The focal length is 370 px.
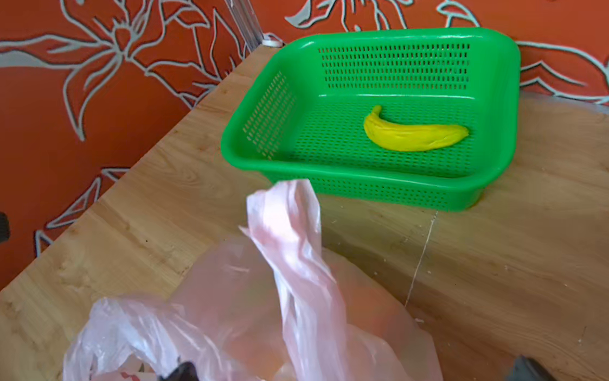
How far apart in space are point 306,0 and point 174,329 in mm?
635

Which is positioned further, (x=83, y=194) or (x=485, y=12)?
(x=83, y=194)

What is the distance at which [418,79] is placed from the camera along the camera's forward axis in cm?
54.5

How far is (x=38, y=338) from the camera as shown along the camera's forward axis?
555 millimetres

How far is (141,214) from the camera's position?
633 mm

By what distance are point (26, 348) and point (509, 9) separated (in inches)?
30.71

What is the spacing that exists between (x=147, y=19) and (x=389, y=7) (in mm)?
446

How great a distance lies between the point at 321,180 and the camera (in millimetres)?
466

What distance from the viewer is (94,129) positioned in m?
0.706

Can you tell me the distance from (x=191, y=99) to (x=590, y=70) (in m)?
0.737

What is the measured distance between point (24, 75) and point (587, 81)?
0.830 m

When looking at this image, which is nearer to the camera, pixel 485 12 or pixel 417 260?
pixel 417 260

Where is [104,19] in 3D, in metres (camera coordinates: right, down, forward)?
(-0.332, -0.272, 0.660)

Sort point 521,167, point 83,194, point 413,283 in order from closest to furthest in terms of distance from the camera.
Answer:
1. point 413,283
2. point 521,167
3. point 83,194

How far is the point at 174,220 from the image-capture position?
23.63 inches

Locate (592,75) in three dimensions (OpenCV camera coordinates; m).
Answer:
(0.400, -0.149, 0.445)

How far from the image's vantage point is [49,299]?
23.29 inches

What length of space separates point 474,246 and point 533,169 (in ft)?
0.433

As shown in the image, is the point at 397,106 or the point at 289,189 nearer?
the point at 289,189

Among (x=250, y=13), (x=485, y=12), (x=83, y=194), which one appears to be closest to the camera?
(x=485, y=12)

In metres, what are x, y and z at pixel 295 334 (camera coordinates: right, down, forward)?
(-0.002, 0.054, 0.151)

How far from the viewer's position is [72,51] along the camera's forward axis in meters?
0.644

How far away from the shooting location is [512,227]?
39.8 centimetres
